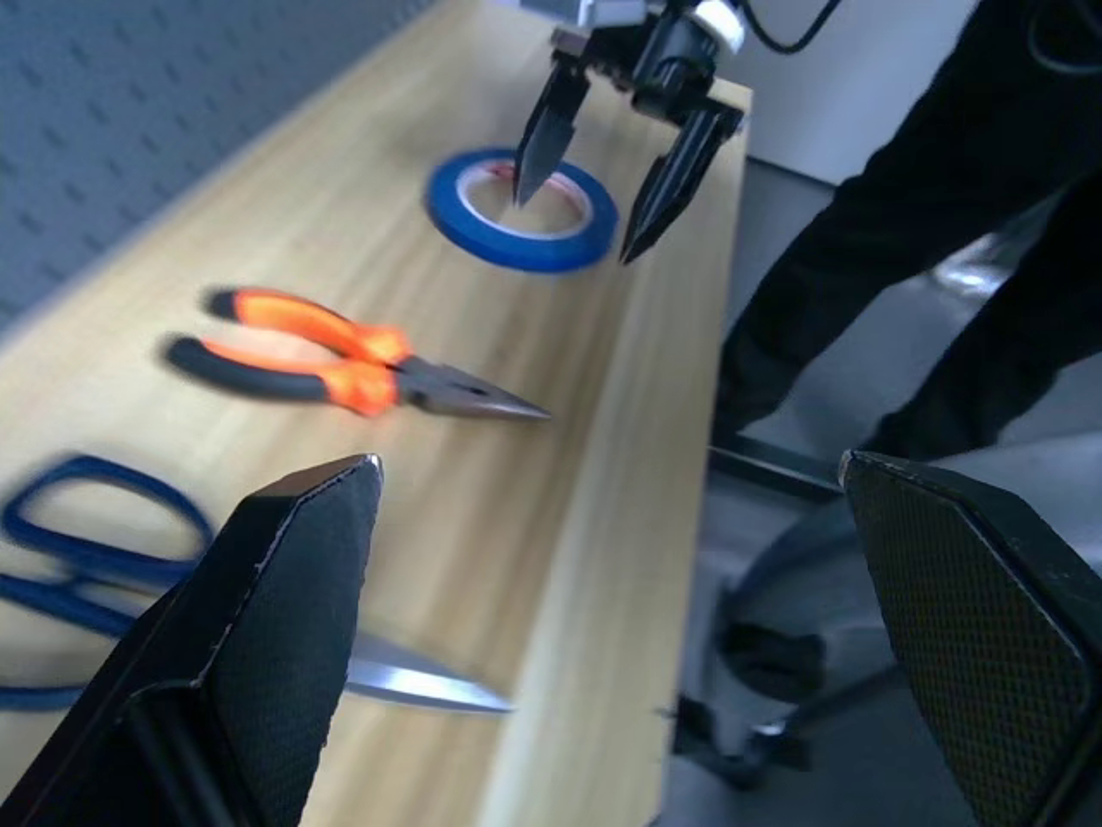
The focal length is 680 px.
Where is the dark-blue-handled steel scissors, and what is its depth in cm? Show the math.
Location: (90, 560)
Edges: (71, 622), (127, 467)
Span in the image = √((127 - 71)² + (622 - 467)²) = 165 px
Actual span ≈ 5.5 cm
Distance = focal length · actual span / span in the image = 680 · 5.5 / 165 = 22.7 cm
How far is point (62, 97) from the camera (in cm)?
25.5
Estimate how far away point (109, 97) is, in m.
0.275
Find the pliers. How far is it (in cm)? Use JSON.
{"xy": [376, 374], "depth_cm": 27.9}
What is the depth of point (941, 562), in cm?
7.8
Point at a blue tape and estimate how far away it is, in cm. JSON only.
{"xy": [522, 250], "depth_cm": 36.2}
